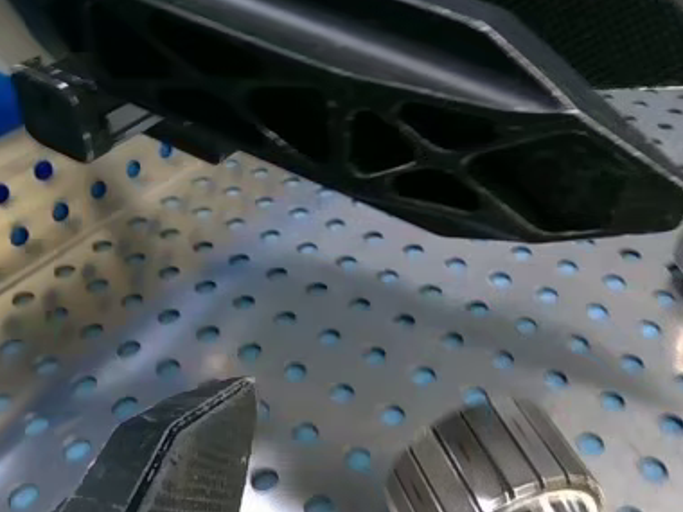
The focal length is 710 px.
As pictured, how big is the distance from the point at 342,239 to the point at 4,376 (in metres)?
0.11

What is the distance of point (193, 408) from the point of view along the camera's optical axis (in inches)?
3.40

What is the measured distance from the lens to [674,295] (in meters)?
0.20

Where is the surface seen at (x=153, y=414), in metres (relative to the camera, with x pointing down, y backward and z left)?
(0.019, -0.085, 0.022)

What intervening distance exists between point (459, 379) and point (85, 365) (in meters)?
0.10

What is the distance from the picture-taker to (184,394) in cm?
9.3

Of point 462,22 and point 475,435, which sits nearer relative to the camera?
point 462,22

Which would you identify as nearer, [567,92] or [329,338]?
[567,92]

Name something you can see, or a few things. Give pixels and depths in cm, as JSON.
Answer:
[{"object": "ribbed roller", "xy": [493, 502], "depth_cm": 11.3}]

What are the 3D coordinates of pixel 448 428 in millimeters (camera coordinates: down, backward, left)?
(32, -127, -19)

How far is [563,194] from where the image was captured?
0.09m

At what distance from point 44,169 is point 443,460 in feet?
0.55

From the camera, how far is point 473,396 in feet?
0.59

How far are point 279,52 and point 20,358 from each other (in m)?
0.15

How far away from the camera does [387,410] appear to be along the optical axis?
0.582ft

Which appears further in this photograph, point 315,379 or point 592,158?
point 315,379

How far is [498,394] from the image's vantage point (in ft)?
0.58

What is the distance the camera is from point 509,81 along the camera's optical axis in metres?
0.09
